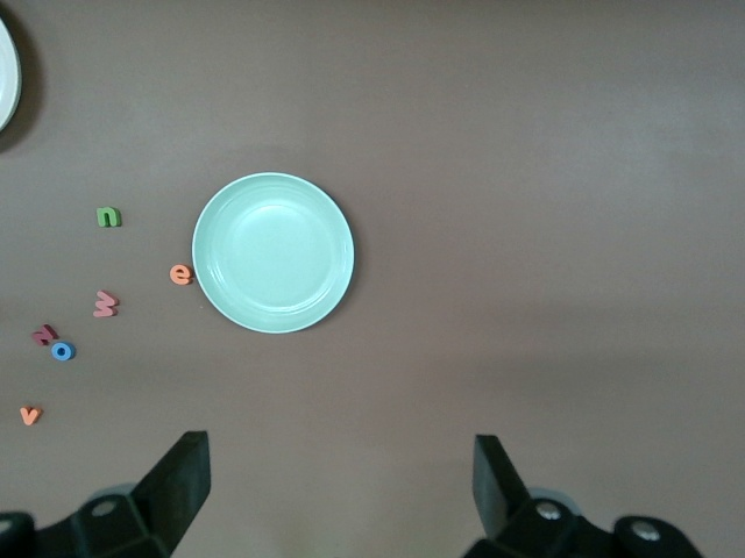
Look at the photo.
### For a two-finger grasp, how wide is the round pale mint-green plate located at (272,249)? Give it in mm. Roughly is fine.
198

